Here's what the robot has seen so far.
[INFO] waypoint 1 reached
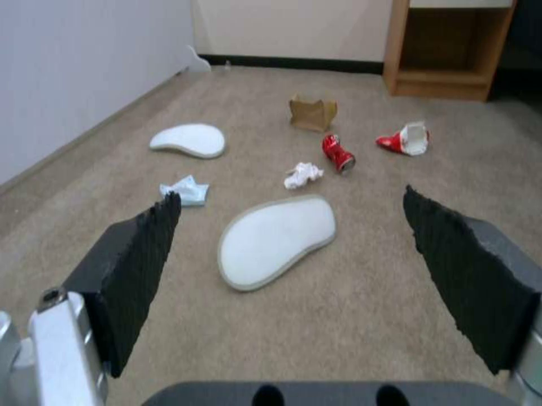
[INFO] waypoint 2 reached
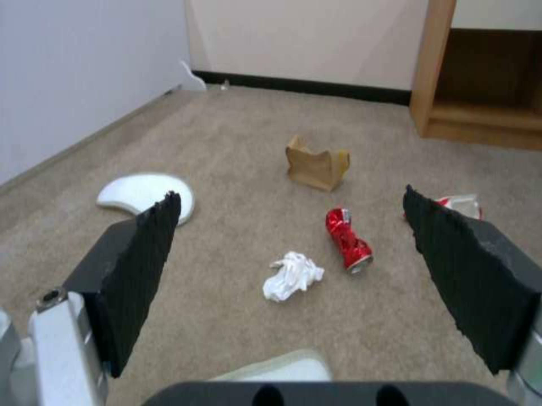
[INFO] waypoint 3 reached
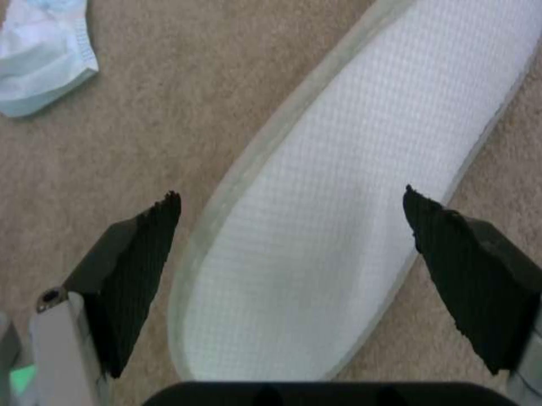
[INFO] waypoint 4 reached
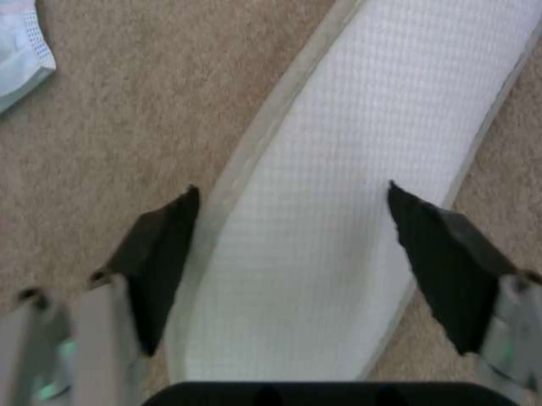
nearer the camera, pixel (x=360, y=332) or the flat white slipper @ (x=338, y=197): flat white slipper @ (x=338, y=197)
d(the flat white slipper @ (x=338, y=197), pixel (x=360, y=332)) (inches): 2.4
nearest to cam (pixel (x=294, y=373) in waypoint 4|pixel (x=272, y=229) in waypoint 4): pixel (x=272, y=229) in waypoint 4
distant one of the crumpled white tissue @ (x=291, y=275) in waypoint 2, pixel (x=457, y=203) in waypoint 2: pixel (x=457, y=203) in waypoint 2
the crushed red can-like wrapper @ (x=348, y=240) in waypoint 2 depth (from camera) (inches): 21.2
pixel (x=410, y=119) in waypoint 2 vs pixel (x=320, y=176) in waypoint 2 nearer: pixel (x=320, y=176) in waypoint 2
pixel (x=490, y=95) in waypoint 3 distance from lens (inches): 5.9
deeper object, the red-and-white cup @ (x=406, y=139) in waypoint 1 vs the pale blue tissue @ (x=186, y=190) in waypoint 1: red-and-white cup
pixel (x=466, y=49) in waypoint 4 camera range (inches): 5.1
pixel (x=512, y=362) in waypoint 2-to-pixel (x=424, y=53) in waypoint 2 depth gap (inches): 40.7
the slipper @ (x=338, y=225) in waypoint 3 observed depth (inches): 5.4
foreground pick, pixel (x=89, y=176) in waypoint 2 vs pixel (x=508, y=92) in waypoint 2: pixel (x=89, y=176) in waypoint 2
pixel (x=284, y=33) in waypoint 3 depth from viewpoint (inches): 8.5
